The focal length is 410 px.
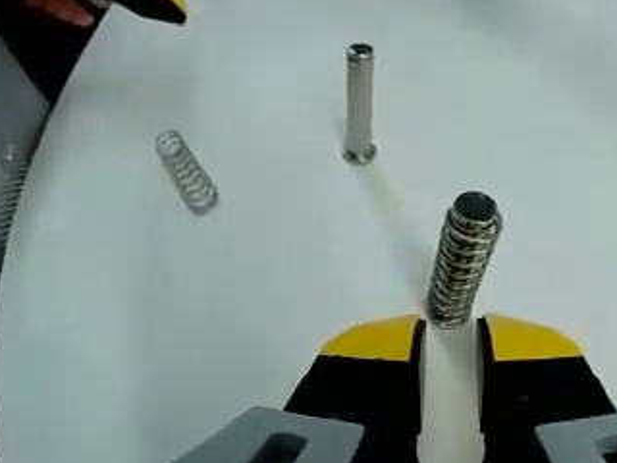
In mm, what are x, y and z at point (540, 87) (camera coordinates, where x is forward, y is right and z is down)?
(229, 153, -94)

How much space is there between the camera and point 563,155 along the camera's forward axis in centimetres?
18.4

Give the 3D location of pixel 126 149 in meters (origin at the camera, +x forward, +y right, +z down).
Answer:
(0.217, -0.107, -0.039)

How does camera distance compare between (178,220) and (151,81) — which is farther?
(151,81)

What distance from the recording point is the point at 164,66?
11.01 inches

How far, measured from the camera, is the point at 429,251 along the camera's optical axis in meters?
0.158

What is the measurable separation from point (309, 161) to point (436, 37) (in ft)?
0.573

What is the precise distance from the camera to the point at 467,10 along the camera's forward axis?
12.75 inches

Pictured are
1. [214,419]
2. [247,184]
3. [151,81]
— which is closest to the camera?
[214,419]

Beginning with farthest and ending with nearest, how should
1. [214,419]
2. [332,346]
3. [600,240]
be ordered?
[600,240], [214,419], [332,346]

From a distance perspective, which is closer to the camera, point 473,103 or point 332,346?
point 332,346

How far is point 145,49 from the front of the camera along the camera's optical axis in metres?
0.304

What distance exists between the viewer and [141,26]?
34.1cm

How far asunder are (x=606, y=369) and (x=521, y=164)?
113mm

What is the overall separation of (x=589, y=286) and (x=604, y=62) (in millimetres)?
239

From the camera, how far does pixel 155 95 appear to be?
0.253 metres

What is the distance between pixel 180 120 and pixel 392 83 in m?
0.134

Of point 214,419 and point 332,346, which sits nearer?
point 332,346

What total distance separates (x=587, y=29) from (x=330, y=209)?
1.105ft

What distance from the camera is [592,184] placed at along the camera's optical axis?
0.168 metres

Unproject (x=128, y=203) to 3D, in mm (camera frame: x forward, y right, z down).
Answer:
(189, -90, -9)

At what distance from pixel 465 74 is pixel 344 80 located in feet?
0.273

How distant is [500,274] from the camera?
0.146 m
